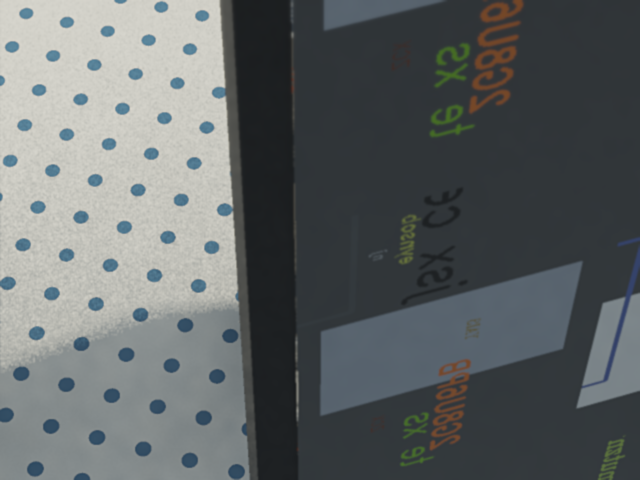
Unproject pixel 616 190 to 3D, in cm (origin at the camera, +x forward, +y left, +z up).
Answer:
(37.6, -5.5, 0.9)

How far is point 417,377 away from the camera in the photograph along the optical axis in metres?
0.418

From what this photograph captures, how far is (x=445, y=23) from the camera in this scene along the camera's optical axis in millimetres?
314

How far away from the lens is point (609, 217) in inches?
15.14

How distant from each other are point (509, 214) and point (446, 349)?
0.159 ft

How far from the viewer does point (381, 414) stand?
428mm

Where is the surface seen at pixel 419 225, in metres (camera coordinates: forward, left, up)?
(0.365, -0.018, 0.003)

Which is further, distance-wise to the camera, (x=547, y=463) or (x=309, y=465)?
(x=547, y=463)

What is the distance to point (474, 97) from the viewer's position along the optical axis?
0.335 metres

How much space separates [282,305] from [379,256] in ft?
0.068

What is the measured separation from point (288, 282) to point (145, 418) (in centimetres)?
34.3

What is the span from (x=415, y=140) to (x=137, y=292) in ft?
1.309

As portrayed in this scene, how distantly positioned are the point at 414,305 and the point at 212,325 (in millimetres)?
337

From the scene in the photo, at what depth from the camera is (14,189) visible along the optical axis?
2.466 feet

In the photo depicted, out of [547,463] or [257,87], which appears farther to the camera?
[547,463]

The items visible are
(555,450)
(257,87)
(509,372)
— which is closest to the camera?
(257,87)

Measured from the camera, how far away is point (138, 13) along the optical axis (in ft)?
2.604

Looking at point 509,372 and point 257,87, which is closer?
point 257,87

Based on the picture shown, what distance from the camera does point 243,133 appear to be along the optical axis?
0.324 metres

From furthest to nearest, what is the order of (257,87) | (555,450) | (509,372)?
(555,450) > (509,372) > (257,87)

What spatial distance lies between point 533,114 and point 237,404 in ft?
1.233

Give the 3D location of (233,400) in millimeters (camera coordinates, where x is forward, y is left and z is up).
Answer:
(707, 30, -56)

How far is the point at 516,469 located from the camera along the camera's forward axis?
0.476m
